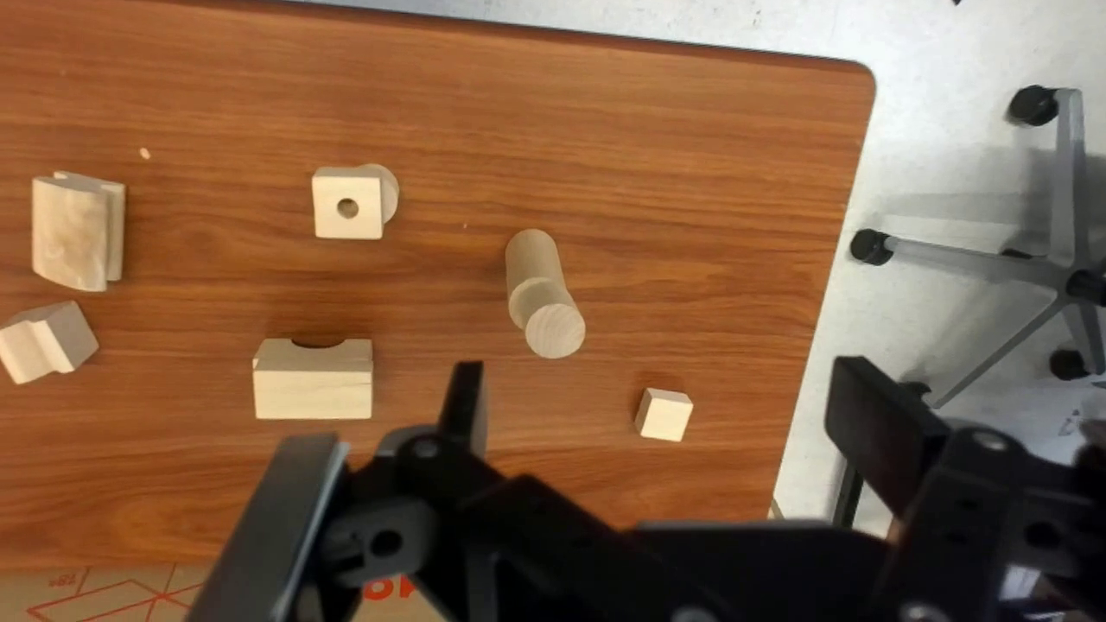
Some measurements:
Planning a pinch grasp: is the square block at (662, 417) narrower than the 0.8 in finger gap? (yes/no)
no
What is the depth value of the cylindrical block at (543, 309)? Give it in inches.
about 11 in
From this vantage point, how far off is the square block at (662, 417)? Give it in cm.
about 42 cm
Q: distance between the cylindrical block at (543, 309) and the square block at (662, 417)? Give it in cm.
about 17 cm
